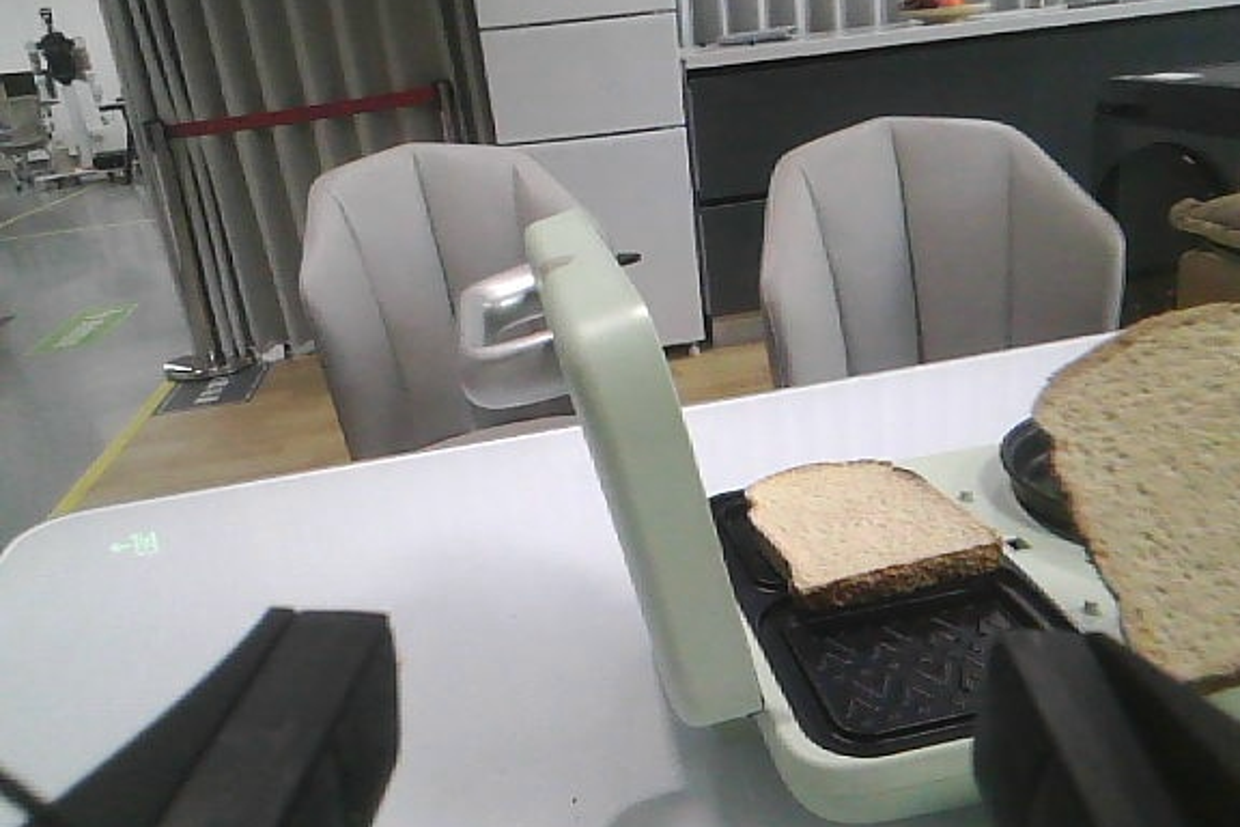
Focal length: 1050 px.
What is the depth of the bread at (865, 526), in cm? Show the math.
True size ≈ 10.4 cm
Edge pixels: (765, 549), (959, 506)
Apparent size = √((959 − 765)² + (549 − 506)²) = 199 px
Depth = focal length × true size ÷ apparent size = 1050 × 10.4 ÷ 199 = 54.9 cm
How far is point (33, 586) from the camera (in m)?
0.74
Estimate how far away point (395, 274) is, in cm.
164.9
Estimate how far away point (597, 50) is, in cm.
308.8
